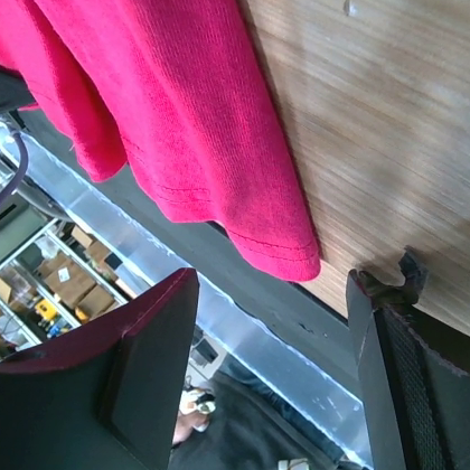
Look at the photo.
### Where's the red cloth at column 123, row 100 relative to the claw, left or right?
Left

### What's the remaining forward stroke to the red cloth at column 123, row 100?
5.3cm

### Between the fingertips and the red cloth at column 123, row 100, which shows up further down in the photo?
The fingertips

